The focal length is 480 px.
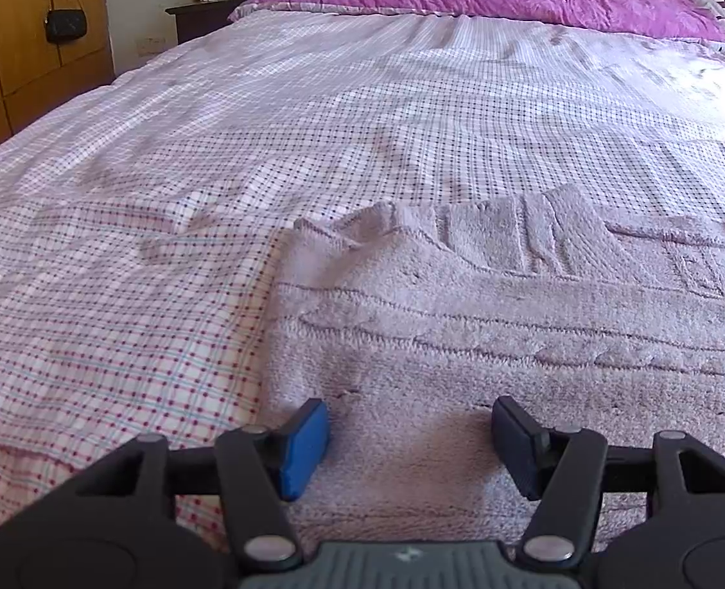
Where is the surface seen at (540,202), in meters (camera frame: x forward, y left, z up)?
(0.269, -0.106, 0.056)

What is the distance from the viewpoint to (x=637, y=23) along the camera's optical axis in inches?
45.58

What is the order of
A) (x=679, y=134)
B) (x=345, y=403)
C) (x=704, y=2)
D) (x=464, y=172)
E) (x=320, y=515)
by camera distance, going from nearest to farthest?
(x=320, y=515) → (x=345, y=403) → (x=464, y=172) → (x=679, y=134) → (x=704, y=2)

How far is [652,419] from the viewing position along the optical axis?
146 millimetres

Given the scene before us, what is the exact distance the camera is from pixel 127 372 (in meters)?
0.177

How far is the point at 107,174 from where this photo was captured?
0.338 m

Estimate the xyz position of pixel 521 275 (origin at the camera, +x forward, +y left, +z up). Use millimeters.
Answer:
(219, -76, 9)

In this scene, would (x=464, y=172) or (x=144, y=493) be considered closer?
(x=144, y=493)

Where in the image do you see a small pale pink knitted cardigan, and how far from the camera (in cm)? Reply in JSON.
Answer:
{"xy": [564, 336], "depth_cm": 18.2}

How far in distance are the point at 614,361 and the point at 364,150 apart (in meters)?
0.251

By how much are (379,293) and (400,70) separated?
0.491 m

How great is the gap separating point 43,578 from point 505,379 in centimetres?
15.1

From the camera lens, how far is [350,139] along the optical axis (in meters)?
0.369

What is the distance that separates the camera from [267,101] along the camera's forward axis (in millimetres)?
488

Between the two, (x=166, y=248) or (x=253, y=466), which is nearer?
(x=253, y=466)

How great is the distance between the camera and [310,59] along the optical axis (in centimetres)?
67.9

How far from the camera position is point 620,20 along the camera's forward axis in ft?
3.798

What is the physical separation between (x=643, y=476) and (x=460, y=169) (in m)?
0.285

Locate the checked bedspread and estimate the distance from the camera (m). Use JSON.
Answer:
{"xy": [81, 317], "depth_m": 0.210}
